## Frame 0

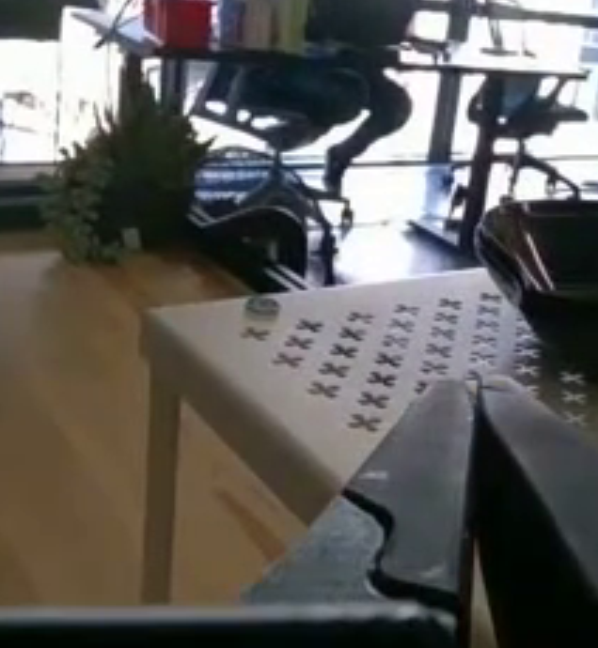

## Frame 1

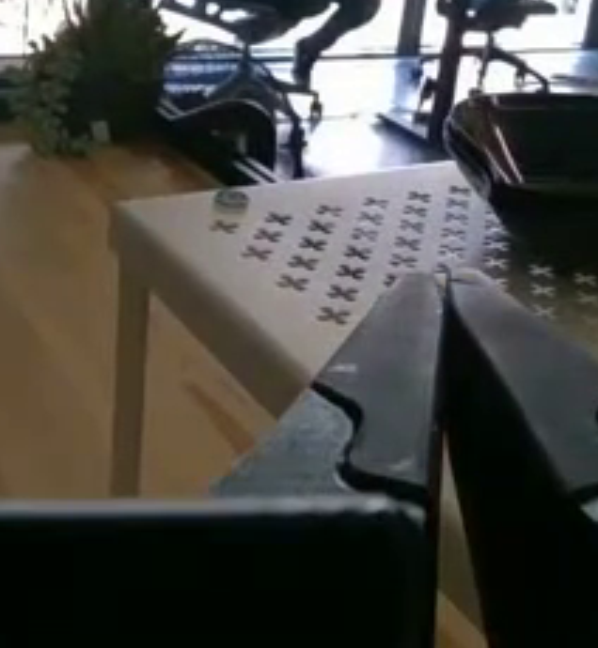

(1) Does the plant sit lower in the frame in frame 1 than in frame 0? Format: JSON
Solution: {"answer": "no"}
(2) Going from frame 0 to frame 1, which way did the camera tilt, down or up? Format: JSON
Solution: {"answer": "down"}
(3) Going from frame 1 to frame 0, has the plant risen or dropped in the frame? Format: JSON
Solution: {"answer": "dropped"}
